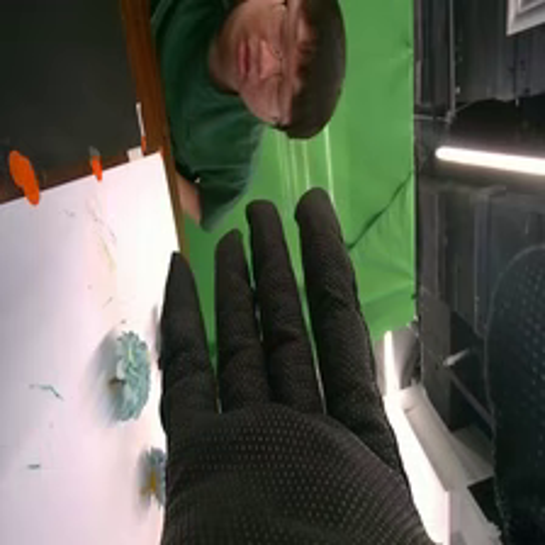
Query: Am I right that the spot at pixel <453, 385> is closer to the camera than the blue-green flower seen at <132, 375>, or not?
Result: no
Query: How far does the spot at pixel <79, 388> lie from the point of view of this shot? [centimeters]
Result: Depth: 20.4 centimeters.
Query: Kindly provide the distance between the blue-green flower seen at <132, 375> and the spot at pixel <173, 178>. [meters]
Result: Around 0.307 meters.
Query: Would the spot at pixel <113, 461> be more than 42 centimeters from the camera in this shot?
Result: no
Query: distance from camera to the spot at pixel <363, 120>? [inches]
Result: 58.4 inches.
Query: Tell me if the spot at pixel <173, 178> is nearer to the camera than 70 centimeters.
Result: yes
